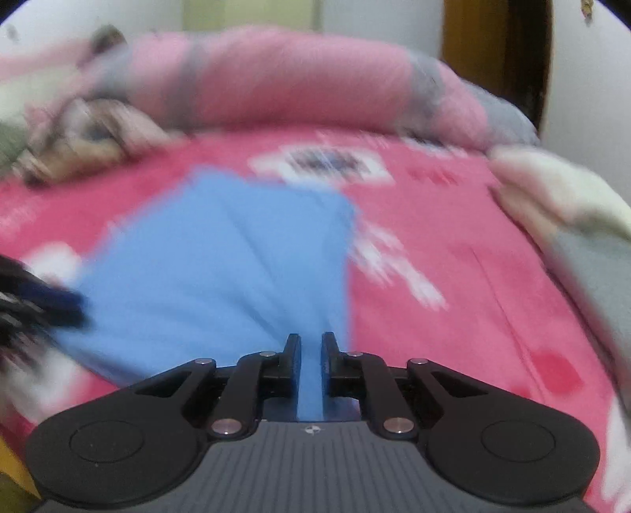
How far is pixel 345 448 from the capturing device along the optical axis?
0.051m

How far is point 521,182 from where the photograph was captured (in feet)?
1.157

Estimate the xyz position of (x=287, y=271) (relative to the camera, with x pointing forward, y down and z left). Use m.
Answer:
(0.217, 0.000, 0.019)

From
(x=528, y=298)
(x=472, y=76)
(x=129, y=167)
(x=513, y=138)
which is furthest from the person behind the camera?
(x=472, y=76)

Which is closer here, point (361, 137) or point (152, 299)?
point (152, 299)

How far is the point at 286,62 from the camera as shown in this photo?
605mm

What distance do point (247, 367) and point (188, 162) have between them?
0.594m

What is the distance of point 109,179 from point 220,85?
0.371 metres

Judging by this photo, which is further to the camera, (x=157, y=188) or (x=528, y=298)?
(x=157, y=188)

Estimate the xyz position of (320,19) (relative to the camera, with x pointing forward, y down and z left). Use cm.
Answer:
(180.2, -209.4, -6.5)

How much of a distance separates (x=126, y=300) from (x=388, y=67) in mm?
793

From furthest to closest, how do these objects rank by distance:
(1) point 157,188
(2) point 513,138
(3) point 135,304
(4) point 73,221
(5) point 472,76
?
1. (5) point 472,76
2. (2) point 513,138
3. (1) point 157,188
4. (4) point 73,221
5. (3) point 135,304

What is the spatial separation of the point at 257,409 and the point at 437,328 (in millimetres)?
161

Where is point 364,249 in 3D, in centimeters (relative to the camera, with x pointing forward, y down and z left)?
(27.7, -2.1, -4.9)

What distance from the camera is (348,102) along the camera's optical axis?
2.228 ft

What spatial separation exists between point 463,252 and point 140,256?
32.6 centimetres

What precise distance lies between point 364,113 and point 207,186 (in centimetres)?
54.1

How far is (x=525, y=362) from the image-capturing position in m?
0.162

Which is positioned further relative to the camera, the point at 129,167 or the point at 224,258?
the point at 129,167

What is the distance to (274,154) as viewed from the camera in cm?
58.4

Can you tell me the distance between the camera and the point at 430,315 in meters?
0.204

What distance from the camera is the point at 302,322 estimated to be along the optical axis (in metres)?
0.178

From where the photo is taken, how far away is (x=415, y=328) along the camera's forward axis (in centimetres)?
19.3
